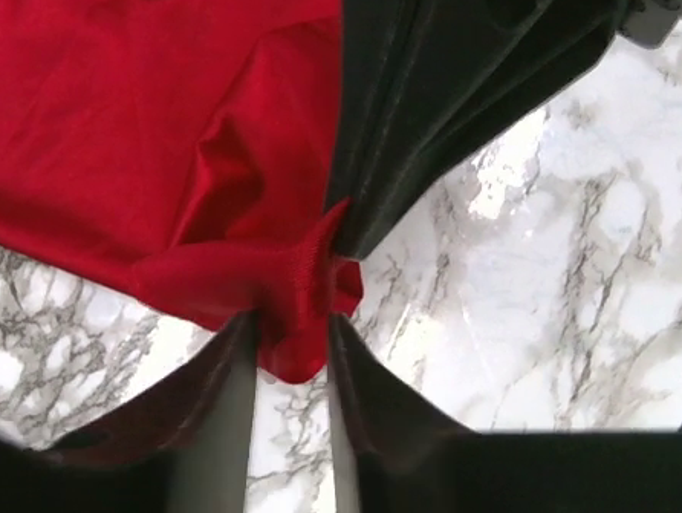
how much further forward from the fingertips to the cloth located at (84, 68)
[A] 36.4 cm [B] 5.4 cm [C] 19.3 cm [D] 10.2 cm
[C]
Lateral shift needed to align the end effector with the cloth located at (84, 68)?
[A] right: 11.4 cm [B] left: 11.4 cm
[B]
